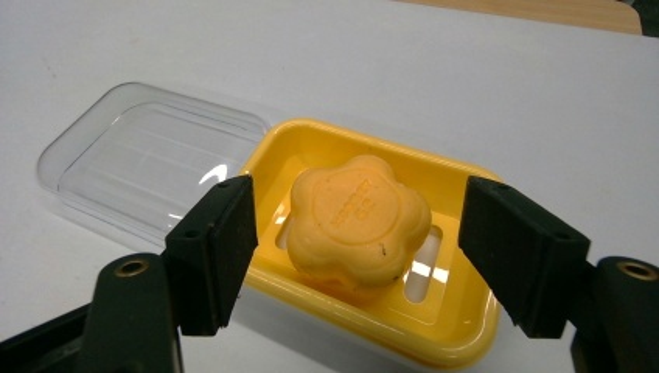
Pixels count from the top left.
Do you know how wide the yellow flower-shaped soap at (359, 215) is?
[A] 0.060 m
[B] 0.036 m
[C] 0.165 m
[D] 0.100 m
A

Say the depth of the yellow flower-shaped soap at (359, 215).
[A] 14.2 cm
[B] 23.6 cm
A

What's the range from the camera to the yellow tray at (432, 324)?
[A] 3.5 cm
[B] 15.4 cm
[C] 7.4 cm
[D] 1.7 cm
B

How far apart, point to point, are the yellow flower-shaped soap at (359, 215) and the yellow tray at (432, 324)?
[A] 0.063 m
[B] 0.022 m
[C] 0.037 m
A

